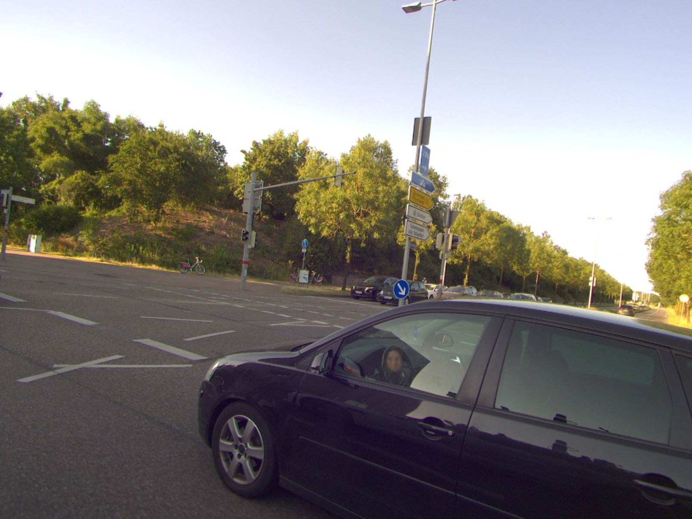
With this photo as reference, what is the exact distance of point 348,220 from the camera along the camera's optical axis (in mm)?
29985

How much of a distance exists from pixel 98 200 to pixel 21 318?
37.7 meters

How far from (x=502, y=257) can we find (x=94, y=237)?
39527mm

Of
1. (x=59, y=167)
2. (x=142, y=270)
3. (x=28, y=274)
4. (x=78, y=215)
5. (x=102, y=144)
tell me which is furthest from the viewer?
(x=102, y=144)

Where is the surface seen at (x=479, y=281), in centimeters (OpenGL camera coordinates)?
(2379, -379, -7457)

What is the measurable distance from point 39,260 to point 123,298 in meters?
16.7

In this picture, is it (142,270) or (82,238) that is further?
(82,238)

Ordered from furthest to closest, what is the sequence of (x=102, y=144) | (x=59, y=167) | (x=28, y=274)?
(x=102, y=144), (x=59, y=167), (x=28, y=274)

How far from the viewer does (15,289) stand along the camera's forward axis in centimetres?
1151

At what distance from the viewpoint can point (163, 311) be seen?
34.7ft

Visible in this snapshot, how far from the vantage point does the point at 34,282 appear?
46.5 ft

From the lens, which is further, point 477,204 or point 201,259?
point 477,204

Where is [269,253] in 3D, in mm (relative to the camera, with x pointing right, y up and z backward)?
(-7093, 540, -40428)

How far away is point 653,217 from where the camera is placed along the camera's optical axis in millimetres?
27662

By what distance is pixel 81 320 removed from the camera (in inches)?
320

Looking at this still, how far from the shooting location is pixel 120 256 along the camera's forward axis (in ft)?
101

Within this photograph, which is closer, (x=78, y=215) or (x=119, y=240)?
(x=119, y=240)

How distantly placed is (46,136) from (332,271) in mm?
29516

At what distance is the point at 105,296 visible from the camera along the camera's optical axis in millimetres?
12229

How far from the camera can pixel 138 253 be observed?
32.4 metres

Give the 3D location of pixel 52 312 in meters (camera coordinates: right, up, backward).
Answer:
(-5.78, -1.00, -8.70)

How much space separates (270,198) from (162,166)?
36.8 ft

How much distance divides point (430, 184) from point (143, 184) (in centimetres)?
2798
